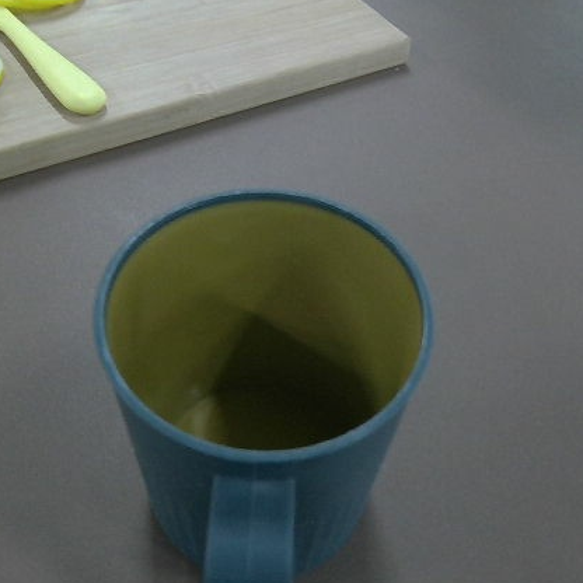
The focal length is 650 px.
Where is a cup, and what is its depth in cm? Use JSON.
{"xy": [265, 316], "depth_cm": 21.7}
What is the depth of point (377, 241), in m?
0.177
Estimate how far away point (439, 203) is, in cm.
33.6
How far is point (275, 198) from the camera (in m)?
0.183
